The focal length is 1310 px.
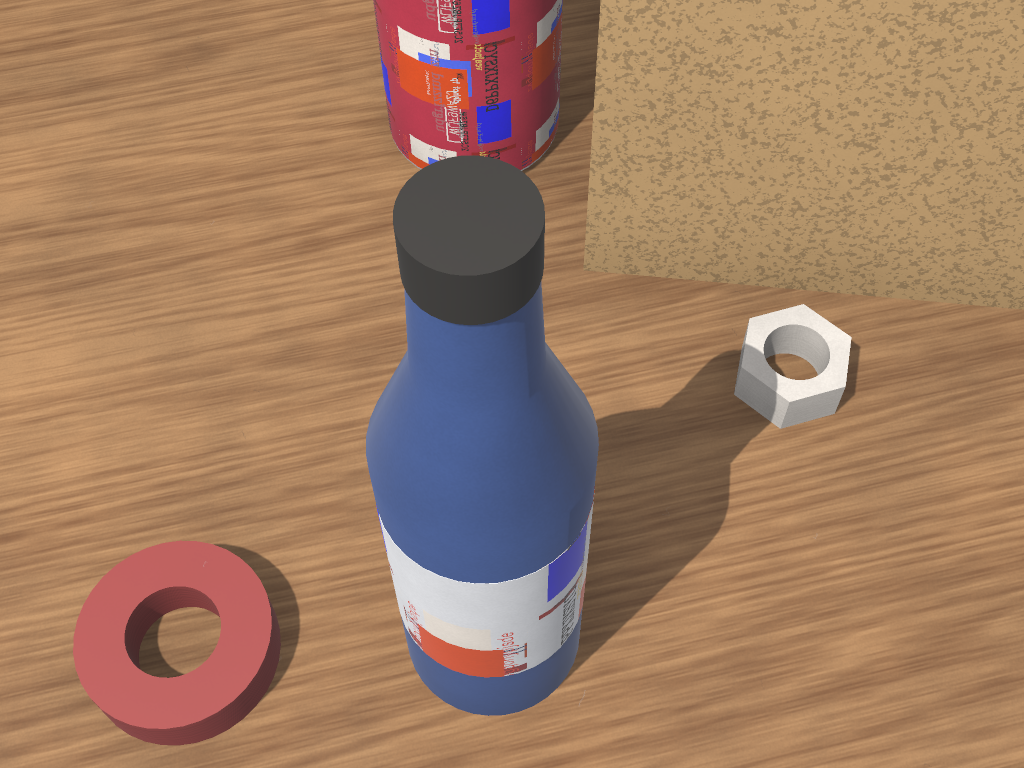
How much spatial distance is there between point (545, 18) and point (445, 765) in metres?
0.273

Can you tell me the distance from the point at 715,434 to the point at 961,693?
12.5cm

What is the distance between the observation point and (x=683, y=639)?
0.454m

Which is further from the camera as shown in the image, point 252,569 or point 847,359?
point 847,359

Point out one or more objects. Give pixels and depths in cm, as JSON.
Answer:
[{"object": "nut", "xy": [801, 342], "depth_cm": 50.5}]

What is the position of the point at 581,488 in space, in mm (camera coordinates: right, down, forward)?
(17, 26, 328)

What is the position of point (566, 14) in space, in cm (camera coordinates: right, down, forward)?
(2.5, -17.2, 61.1)

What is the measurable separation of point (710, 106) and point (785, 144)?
1.27 inches

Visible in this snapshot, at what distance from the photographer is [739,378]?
493mm

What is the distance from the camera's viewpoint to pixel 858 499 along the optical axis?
481mm

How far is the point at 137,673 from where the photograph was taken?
0.429 meters

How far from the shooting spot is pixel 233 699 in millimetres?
425

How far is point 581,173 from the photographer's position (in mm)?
561

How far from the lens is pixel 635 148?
0.469 metres

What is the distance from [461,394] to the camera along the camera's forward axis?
28.8 centimetres

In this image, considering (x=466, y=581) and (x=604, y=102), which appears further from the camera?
(x=604, y=102)

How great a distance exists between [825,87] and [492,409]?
20.4 centimetres
